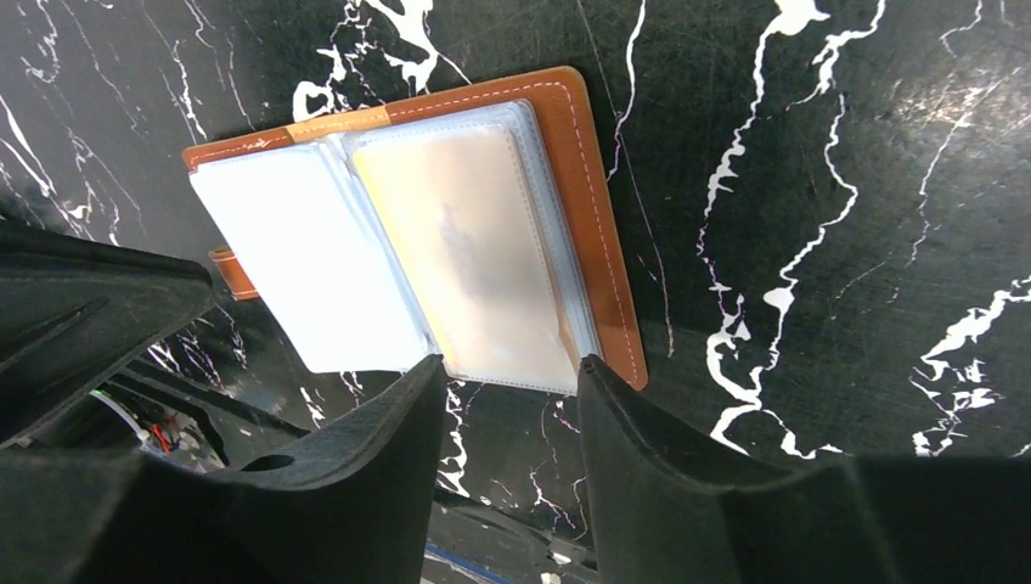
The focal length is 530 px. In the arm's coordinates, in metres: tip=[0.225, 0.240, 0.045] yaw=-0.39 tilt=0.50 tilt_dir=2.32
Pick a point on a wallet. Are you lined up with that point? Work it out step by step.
Wallet: pixel (410, 213)
Where the gripper would land: (537, 323)
Offset right in the image: about -0.041 m
Offset up in the image: about 0.029 m
Image right, in the arm's axes = (cos(yaw), sin(yaw)) = (cos(-0.39), sin(-0.39)) = (0.925, -0.380)
Image up, in the arm's axes = (-sin(yaw), cos(yaw)) = (0.380, 0.925)
Move = offset right * image right + offset up * image up = -0.041 * (0.925, -0.380) + 0.029 * (0.380, 0.925) = (-0.027, 0.042) m
New position = tip + move = (0.225, 0.240) + (-0.027, 0.042) = (0.198, 0.282) m
Distance to move = sqrt((-0.027)^2 + 0.042^2) = 0.050 m
Lined up (within 0.02 m)? 0.050 >= 0.02, so no
